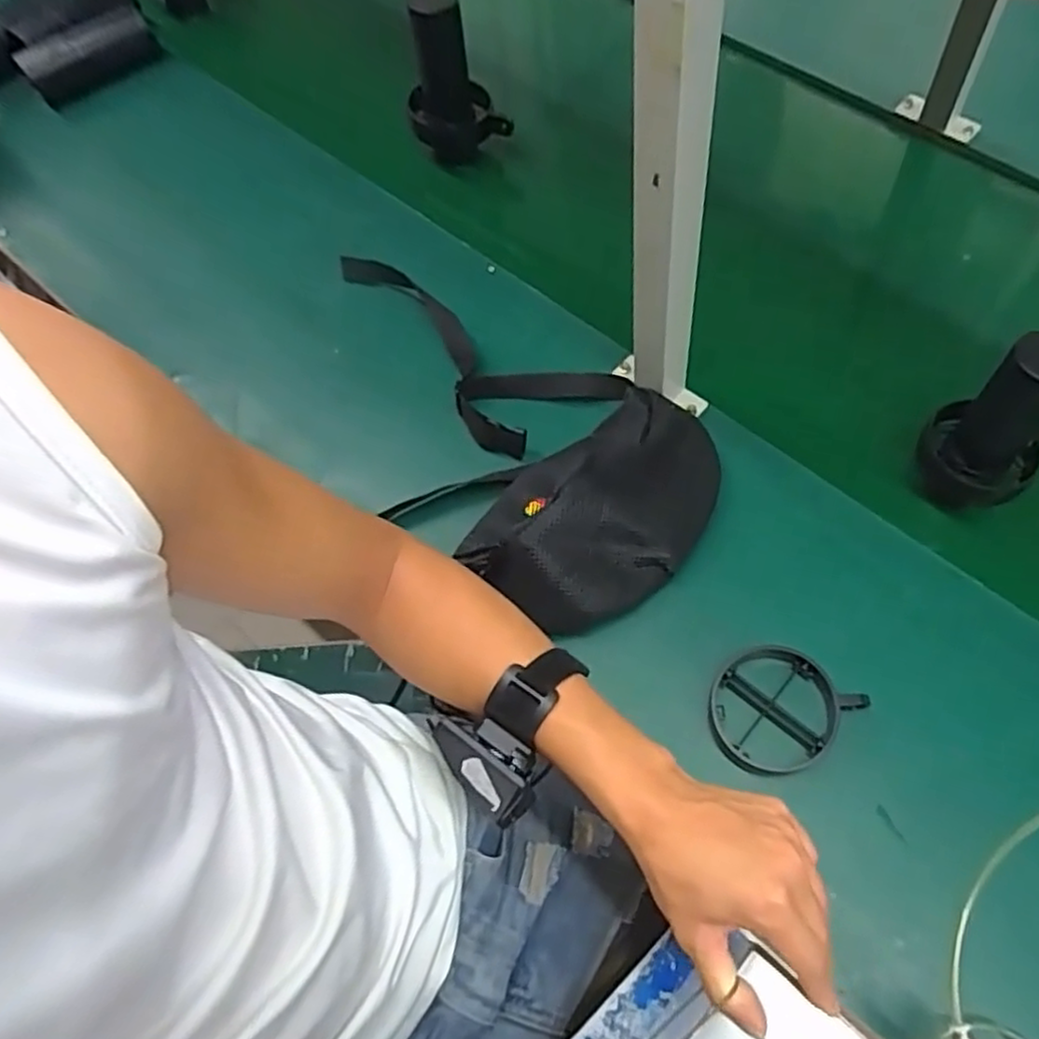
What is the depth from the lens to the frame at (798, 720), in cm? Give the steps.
Opposite edges: (815, 662), (723, 756)
Real size across the view ≈ 10.5 cm
Size in the image = sqrt((815 - 723)^2 + (756 - 662)^2) = 132 px
Focal length ≈ 710 px
Distance = focal length * real size / size in the image = 710 * 10.5 / 132 = 56.5 cm
